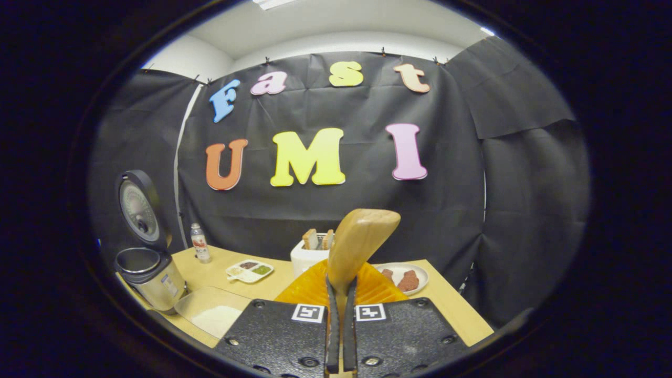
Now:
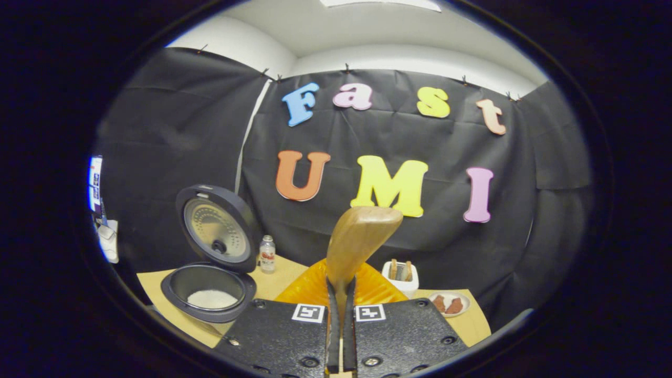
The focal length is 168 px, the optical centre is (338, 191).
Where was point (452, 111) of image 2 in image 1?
[367, 78]
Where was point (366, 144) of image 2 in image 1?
[281, 122]
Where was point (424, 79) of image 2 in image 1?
[339, 56]
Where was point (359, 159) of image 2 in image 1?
[274, 138]
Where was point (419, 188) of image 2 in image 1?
[337, 153]
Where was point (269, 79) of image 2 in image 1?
[200, 83]
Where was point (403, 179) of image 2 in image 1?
[318, 148]
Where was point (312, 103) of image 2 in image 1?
[233, 97]
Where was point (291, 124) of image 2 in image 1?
[216, 120]
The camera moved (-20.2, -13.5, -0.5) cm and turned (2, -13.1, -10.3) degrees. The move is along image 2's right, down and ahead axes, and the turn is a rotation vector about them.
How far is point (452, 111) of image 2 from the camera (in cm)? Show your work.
Same point in image 1: (367, 78)
Lens distortion: too large to triangulate
Depth: about 72.7 cm
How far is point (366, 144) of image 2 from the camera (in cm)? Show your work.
Same point in image 1: (281, 122)
Lens distortion: too large to triangulate
Depth: about 85.5 cm
